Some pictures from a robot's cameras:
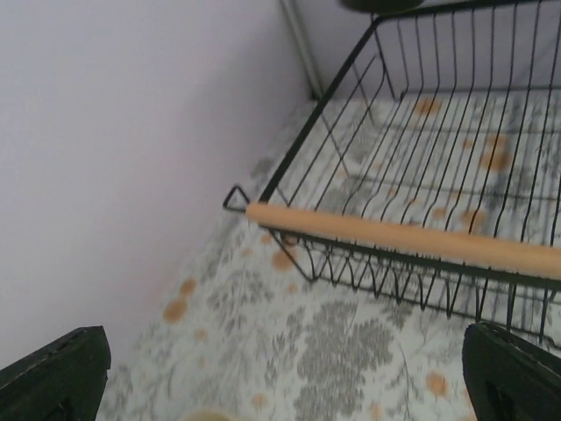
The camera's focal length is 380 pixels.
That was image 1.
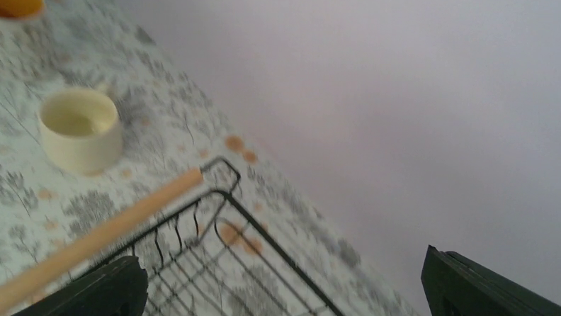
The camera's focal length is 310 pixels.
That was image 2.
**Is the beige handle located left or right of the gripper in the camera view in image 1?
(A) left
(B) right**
B

